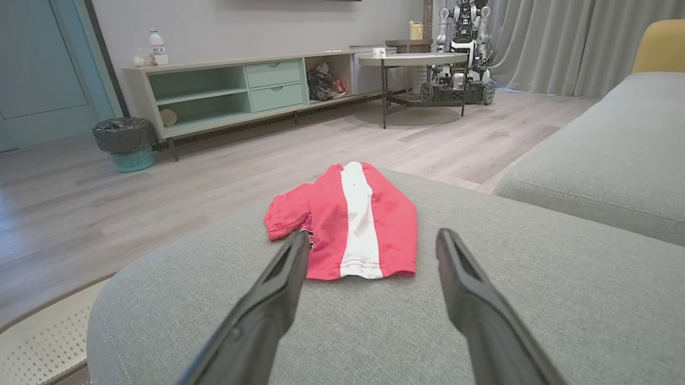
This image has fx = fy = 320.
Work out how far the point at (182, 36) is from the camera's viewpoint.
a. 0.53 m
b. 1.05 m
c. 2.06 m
c
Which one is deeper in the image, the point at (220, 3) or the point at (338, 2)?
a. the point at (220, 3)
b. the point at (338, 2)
b
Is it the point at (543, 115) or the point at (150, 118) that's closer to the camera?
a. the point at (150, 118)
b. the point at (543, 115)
a
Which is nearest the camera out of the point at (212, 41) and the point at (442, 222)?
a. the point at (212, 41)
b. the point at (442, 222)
b
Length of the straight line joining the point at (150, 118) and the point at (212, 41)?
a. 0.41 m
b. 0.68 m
b
